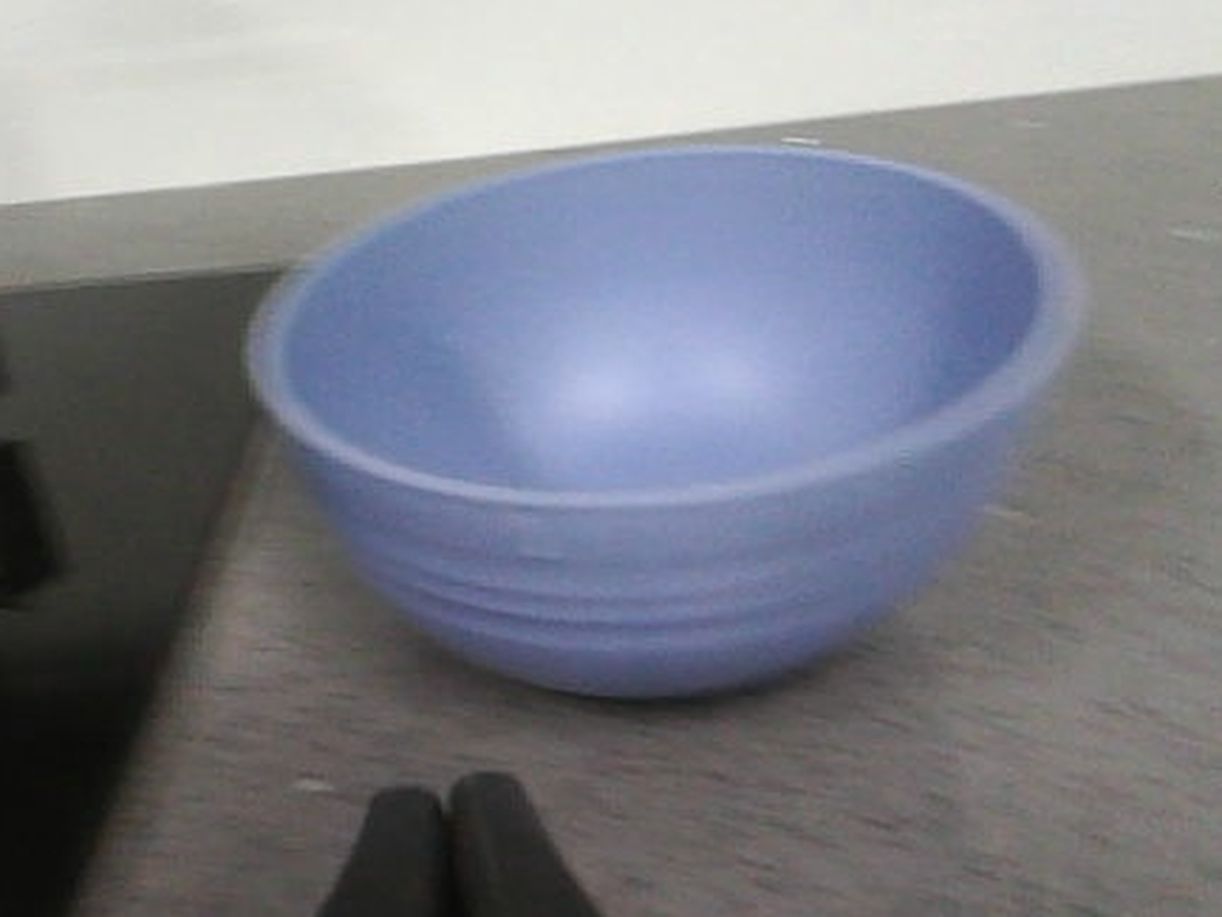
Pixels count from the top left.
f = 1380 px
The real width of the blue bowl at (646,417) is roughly 0.124 meters.
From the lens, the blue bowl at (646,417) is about 0.333 meters away.
